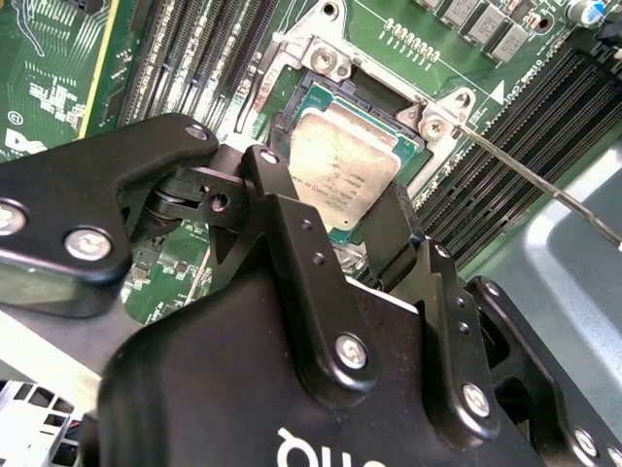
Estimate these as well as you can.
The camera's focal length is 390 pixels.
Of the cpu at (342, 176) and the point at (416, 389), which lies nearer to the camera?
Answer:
The point at (416, 389).
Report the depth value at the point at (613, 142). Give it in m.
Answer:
0.149 m.
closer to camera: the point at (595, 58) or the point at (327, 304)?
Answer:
The point at (327, 304).
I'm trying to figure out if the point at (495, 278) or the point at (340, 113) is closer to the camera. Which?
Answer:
The point at (340, 113).
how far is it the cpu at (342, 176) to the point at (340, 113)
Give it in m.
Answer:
0.023 m.
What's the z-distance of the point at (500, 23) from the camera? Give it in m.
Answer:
0.120 m.
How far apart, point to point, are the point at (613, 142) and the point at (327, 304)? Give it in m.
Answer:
0.147 m.
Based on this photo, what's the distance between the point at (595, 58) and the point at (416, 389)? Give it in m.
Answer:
0.117 m.
